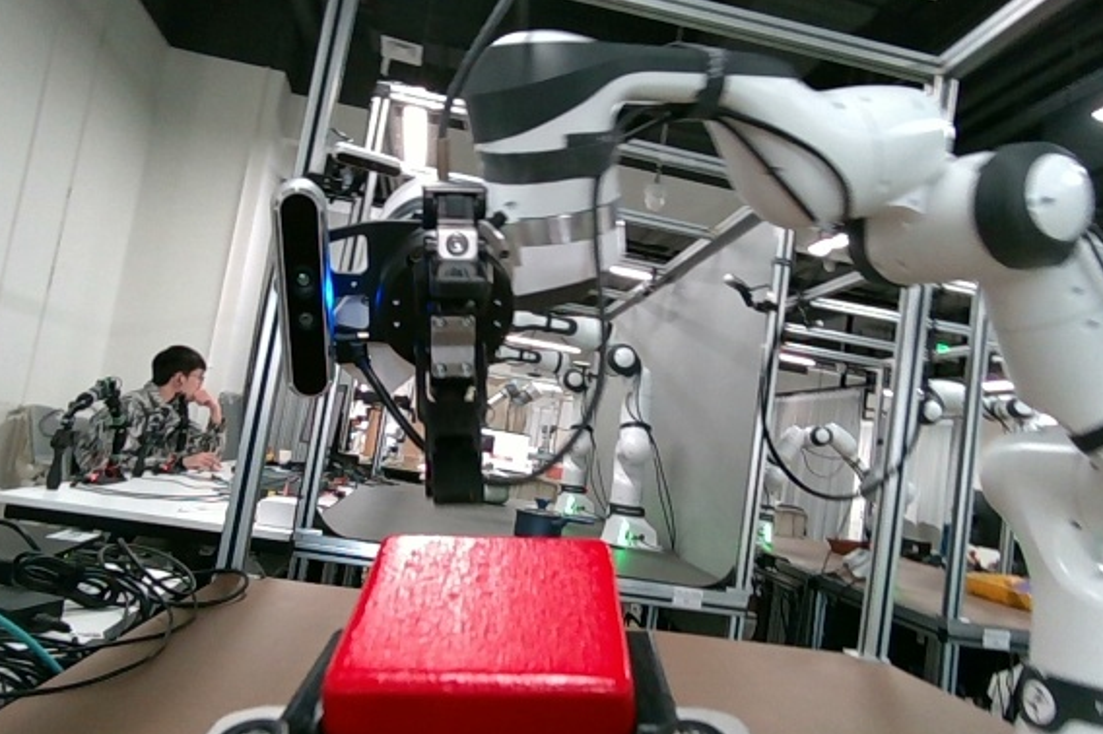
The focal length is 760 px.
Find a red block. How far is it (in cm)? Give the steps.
Pixel: (478, 696)
Endpoints: (323, 689), (632, 689)
Span in pixels = 632 − 323 = 309 px
Actual span ≈ 4.8 cm
Distance = focal length × actual span ÷ span in pixels = 760 × 4.8 ÷ 309 = 11.8 cm
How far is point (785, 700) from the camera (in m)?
1.043
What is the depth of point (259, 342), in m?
1.281
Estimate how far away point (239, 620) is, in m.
1.029
